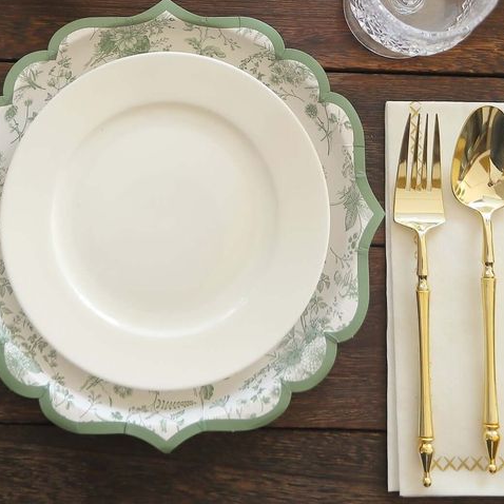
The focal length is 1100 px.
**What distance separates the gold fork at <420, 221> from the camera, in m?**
0.597

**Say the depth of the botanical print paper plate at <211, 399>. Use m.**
0.571

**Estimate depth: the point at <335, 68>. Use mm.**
620

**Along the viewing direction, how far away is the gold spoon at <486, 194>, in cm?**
60.2

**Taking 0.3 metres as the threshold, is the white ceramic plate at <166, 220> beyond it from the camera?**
Yes

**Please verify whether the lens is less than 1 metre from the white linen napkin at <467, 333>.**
Yes

